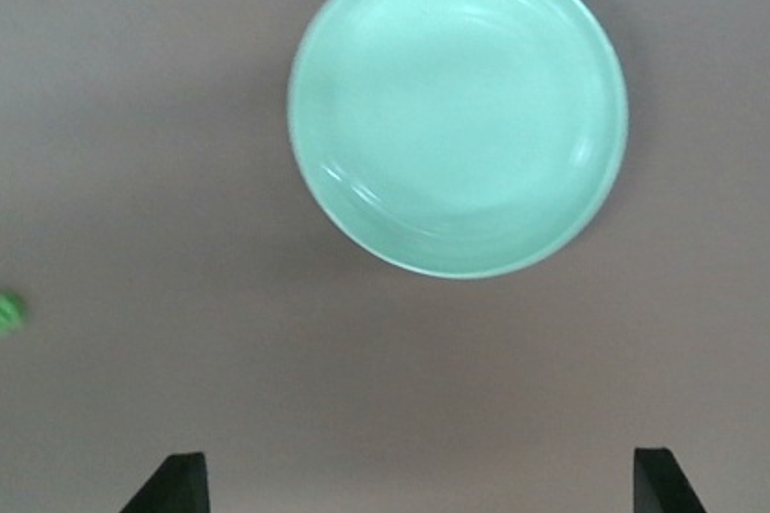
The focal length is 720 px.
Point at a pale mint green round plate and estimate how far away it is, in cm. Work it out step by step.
Pixel: (457, 90)
Opposite edges: (289, 111), (625, 111)
Size in the image = 625 - 289 = 336 px
Physical size ~ 19.8 cm
Distance = focal length * physical size / size in the image = 720 * 19.8 / 336 = 42.4 cm
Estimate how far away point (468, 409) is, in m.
0.51
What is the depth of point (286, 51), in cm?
44.7
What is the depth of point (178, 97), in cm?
46.2
